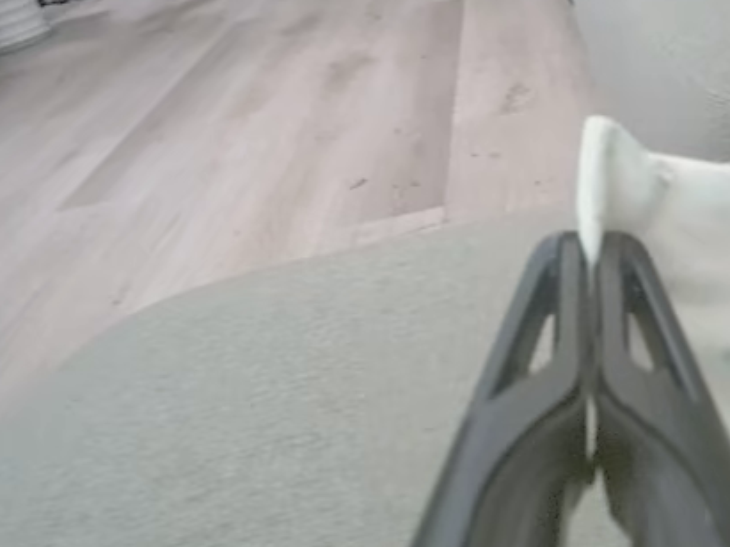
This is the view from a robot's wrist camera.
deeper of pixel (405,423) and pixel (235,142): pixel (235,142)
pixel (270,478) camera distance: 30.7 cm
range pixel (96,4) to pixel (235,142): 216.6 cm
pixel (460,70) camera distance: 178.4 cm
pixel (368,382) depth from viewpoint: 33.4 cm
